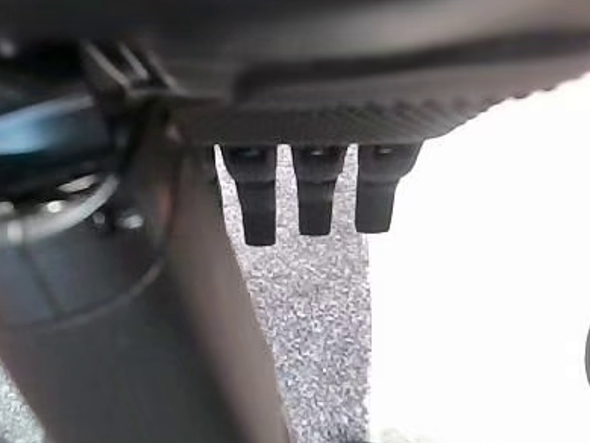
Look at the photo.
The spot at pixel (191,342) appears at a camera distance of 0.064 m.
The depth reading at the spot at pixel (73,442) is 0.065 m.
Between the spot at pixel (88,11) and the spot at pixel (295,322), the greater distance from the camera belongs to the spot at pixel (295,322).
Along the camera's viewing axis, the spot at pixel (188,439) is 0.070 m out.
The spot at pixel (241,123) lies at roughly 0.067 m from the camera.
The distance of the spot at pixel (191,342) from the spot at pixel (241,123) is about 0.032 m.
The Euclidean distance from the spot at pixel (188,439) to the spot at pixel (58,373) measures 0.024 m.
